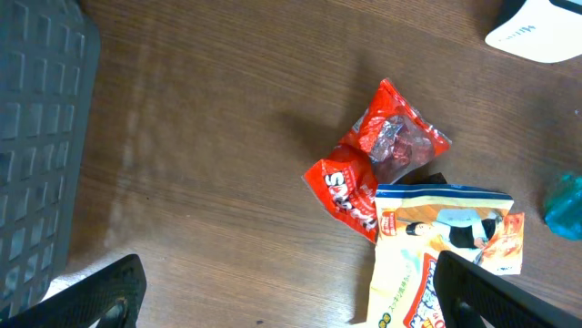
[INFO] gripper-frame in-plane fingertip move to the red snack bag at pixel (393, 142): right 109 millimeters, down 46 millimeters
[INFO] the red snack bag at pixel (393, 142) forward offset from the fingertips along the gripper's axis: 225 millimeters
